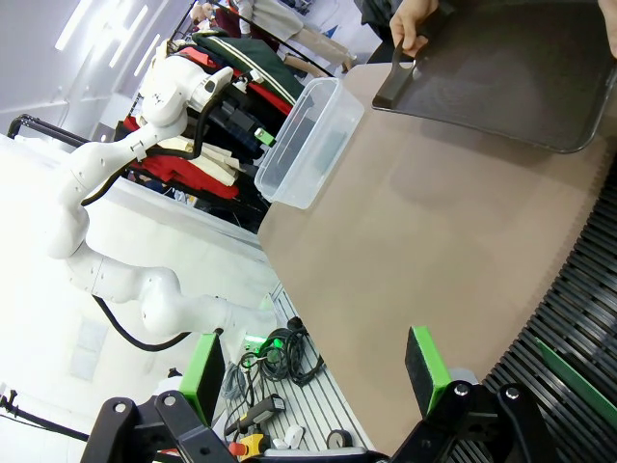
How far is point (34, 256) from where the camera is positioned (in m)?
1.586

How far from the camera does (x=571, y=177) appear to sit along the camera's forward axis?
12.93 inches

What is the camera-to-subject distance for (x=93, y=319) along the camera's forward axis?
6.214 ft

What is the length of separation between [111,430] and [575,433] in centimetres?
35.4

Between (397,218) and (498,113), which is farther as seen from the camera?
(397,218)

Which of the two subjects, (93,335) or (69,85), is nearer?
(93,335)

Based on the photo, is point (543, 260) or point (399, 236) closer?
point (543, 260)

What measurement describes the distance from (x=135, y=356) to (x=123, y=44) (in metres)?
4.502

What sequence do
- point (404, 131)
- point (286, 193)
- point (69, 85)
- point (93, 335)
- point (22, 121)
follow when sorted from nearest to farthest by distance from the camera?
point (404, 131), point (286, 193), point (22, 121), point (93, 335), point (69, 85)

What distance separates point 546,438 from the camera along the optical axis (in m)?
0.071

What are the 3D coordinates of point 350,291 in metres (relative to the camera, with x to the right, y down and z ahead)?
(0.071, 0.092, 0.606)

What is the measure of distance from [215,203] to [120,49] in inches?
148.82

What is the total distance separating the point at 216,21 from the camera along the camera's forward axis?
297.3 cm

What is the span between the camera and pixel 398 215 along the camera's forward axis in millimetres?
573

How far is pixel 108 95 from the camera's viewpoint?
4840 mm

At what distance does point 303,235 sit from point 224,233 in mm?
1540

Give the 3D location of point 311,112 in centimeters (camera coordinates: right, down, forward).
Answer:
(0.5, -34.4, 90.3)

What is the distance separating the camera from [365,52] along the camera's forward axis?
2858 millimetres

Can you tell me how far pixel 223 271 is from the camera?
83.13 inches

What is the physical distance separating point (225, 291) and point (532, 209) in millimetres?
1993

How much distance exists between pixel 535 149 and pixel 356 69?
68.4 centimetres

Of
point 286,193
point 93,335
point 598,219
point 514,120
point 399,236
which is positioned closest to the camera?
point 598,219

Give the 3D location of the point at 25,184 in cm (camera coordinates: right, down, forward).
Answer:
(-154.0, -29.7, 142.0)
